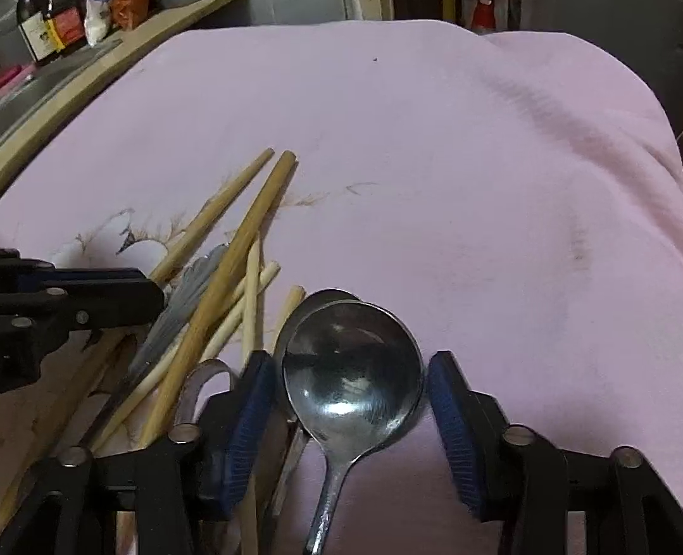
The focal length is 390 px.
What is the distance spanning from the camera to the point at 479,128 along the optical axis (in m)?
0.18

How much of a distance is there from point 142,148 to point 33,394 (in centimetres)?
17.1

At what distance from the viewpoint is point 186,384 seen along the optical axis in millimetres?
132

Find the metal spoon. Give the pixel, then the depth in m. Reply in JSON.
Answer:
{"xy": [354, 375], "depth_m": 0.112}

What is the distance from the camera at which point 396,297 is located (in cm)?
14.0

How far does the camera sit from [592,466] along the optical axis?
6.8 centimetres

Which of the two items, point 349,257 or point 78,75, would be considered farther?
point 78,75

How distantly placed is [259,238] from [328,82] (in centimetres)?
13.1

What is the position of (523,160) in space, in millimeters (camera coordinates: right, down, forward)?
(87, -55, 165)

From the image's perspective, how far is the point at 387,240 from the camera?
156 millimetres

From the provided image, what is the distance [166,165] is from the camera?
209mm

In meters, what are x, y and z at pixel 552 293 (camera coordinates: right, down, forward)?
(0.076, 0.007, 0.126)

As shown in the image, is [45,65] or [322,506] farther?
[45,65]

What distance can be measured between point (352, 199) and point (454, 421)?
0.361 feet

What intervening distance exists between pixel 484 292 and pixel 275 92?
0.19m

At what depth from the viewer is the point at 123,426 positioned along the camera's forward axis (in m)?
0.12

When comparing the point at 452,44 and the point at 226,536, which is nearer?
the point at 226,536

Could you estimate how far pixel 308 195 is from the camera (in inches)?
6.96
